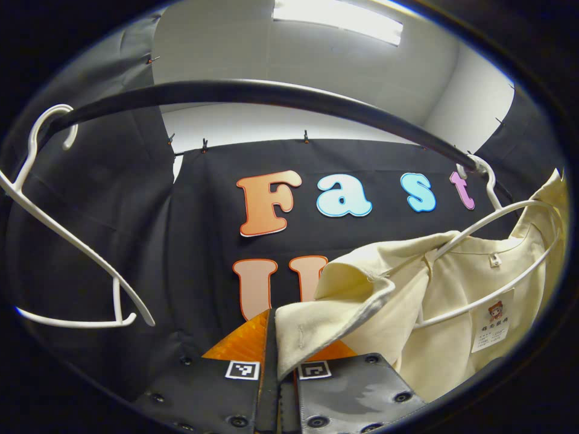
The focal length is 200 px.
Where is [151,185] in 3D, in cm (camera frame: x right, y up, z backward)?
(-60.3, 16.0, -67.7)

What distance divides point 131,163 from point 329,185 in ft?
2.622

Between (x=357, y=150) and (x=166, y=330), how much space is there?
117.1 centimetres

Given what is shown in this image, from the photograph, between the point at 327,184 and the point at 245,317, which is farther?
the point at 327,184

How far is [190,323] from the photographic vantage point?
0.533 metres

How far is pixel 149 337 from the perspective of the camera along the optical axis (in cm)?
37.9

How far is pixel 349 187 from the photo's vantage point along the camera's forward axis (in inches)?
30.18

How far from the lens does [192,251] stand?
0.697m

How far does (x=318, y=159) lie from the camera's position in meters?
0.849

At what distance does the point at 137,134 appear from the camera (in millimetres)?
483

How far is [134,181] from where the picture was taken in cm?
54.4

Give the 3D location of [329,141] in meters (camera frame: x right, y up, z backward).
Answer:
(0.202, 0.421, -0.876)

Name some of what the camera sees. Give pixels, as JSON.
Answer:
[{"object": "black horizontal rail", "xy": [256, 93]}, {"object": "white plastic hanger", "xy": [503, 211]}, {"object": "cream cotton shirt", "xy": [455, 301]}, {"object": "empty white hanger", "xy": [73, 238]}]

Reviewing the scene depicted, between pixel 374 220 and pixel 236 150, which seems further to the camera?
pixel 236 150

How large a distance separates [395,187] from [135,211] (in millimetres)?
1068

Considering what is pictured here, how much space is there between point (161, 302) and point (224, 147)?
933 millimetres

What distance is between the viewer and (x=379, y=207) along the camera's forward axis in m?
0.725
